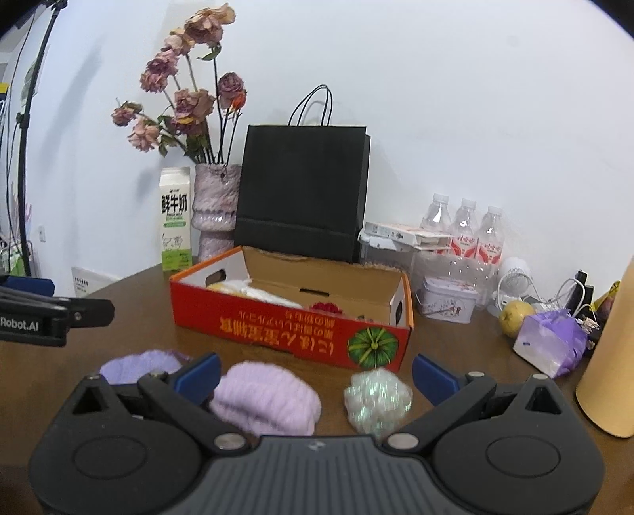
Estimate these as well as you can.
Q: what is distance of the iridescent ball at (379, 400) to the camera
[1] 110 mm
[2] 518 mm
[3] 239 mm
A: 3
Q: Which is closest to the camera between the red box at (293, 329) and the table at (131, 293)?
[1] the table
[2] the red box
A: 2
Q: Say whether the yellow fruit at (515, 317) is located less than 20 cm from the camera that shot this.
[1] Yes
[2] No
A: 2
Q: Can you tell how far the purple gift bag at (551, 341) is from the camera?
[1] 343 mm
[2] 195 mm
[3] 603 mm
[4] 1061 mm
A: 1
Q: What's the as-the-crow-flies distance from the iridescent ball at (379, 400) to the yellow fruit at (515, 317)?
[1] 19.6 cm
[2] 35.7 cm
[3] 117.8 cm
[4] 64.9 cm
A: 2
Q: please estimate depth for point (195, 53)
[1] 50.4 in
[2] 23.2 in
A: 2
